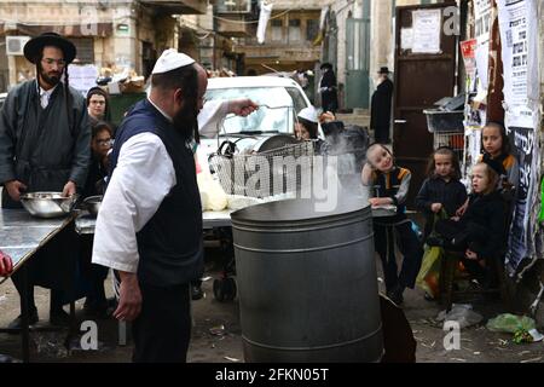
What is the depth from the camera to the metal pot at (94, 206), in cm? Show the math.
Edges: (94, 195), (94, 216)
True size across the view ≈ 16.0 cm
Size in pixels = 216 − 195 = 21 px
Focal length ≈ 690 px
Depth = focal length × true size ÷ size in pixels = 690 × 16.0 ÷ 21 = 525.7 cm
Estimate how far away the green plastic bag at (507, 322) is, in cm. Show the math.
Edges: (487, 321), (535, 326)
True size across the view ≈ 37.3 cm
Size in pixels = √((535 − 487)² + (326 − 321)²) = 48 px
Depth = focal length × true size ÷ size in pixels = 690 × 37.3 ÷ 48 = 536.2 cm
